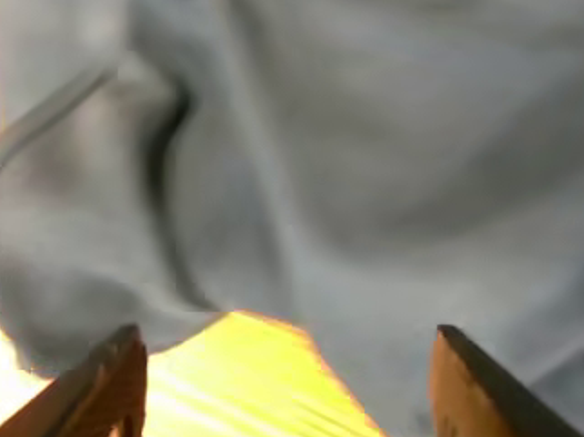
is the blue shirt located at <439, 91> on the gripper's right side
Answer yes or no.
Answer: Yes.
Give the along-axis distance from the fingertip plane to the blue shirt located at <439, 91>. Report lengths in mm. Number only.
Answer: 110
